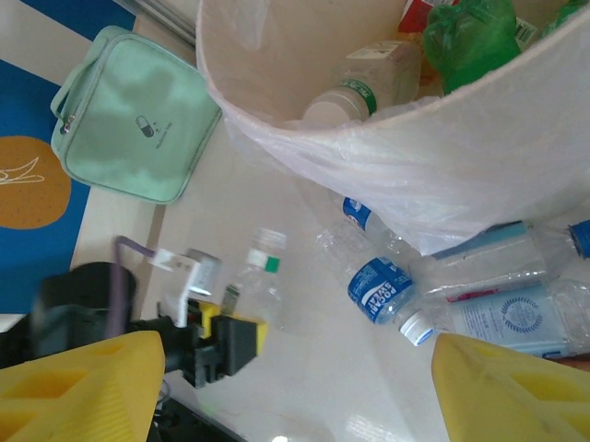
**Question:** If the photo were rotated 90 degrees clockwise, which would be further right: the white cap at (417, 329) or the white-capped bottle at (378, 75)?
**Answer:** the white-capped bottle

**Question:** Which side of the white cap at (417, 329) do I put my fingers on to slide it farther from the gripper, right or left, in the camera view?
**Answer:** left

